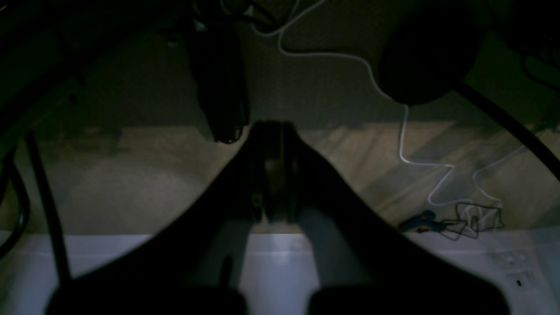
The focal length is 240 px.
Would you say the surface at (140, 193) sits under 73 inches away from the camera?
yes
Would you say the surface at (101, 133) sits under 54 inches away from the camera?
yes
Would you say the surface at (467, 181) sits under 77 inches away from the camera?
yes
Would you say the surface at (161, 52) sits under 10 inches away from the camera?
no
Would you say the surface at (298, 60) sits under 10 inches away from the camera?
no
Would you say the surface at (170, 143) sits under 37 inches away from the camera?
yes
